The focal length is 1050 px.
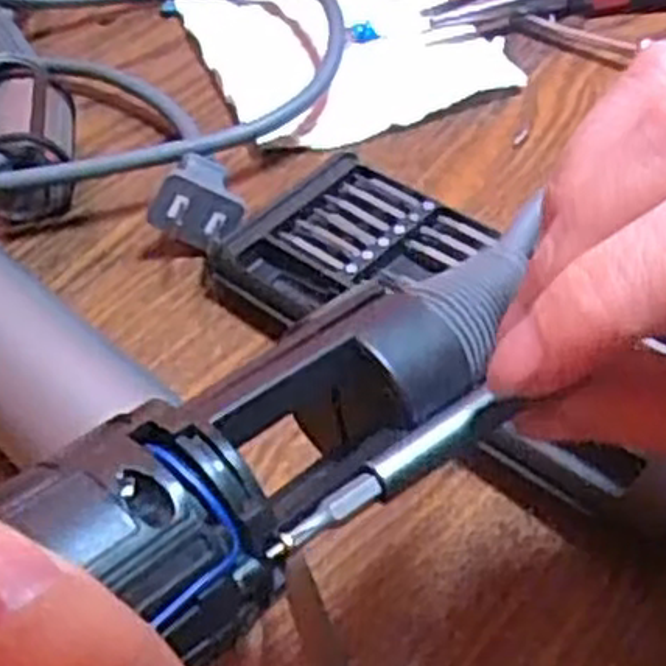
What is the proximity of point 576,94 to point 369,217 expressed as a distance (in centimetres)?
10.9

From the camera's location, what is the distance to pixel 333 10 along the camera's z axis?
1.258ft

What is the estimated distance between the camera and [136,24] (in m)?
0.446

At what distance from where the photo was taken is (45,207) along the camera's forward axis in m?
0.362

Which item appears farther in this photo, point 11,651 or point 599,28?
point 599,28

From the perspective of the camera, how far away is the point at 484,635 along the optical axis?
242mm

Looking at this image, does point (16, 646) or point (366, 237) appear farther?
point (366, 237)

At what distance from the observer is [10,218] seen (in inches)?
14.17

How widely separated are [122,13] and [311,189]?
16.7cm

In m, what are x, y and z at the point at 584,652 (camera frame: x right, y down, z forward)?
(0.056, 0.071, 0.236)

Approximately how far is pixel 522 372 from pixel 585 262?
0.69 inches

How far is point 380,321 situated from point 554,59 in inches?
10.30

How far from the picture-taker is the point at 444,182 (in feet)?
1.160

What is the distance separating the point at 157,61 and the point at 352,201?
13.6 cm

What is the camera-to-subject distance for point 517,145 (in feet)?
1.191

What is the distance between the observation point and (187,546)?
13.2 centimetres

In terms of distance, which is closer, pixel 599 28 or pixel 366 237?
pixel 366 237

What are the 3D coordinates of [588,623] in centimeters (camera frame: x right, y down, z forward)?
(5.8, 6.5, 23.9)

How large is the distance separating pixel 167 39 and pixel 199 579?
33.9 centimetres

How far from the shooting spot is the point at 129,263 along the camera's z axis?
1.127 ft

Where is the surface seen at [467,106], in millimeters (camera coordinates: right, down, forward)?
(49, -83, 377)

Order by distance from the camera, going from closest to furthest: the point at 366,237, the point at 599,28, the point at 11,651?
the point at 11,651
the point at 366,237
the point at 599,28

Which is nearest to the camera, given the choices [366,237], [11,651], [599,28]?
[11,651]
